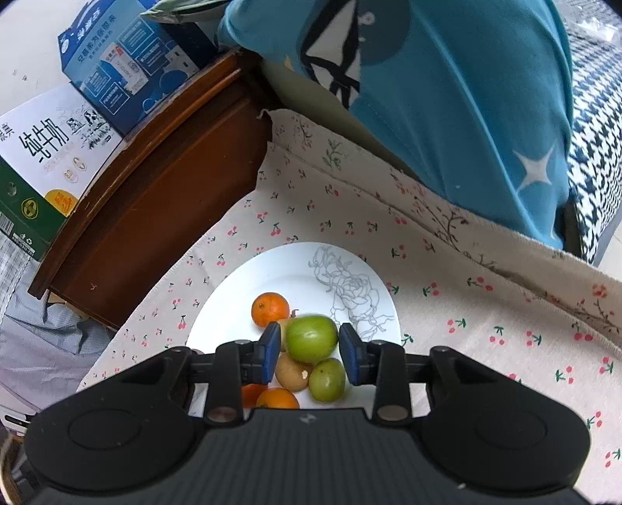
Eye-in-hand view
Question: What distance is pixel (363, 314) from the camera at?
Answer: 20.0 cm

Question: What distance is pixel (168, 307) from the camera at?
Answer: 33.8 cm

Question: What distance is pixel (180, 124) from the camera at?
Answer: 28.9 cm

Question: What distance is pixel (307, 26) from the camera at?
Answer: 12.3 cm

